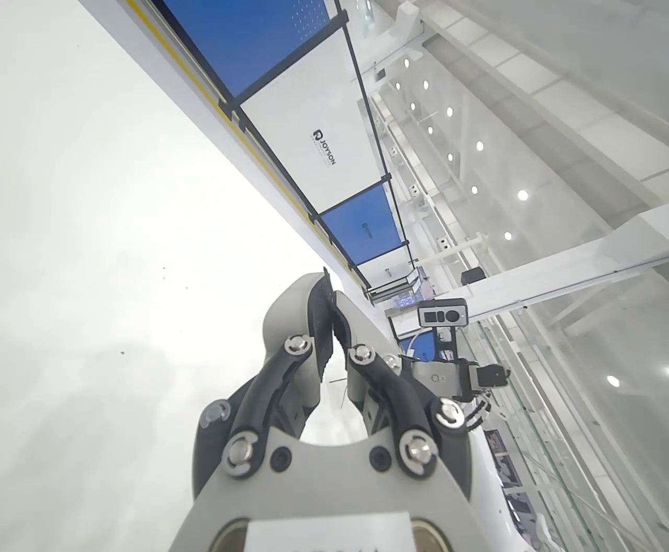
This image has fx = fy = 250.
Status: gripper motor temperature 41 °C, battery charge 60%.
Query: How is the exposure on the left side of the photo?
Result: It is very bright, with the white surface close to washed out.
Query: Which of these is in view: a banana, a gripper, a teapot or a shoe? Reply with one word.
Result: Gripper
Query: Please tell me the depth of the point near (x=329, y=533) as seen from the camera.
Result: 0.05 m.
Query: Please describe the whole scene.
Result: A grey and black two-fingered gripper points into the view from the bottom, with its fingertips close together. A plain white surface fills the left side, and a row of blue and white panels runs along its edge. To the right are another piece of robotic equipment and a large bright indoor space with many ceiling lights.
Query: What's the length of the vector from the surface at (x=375, y=265) to the point near (x=329, y=533)?
Result: 4.04 m.
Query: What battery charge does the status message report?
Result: 60%
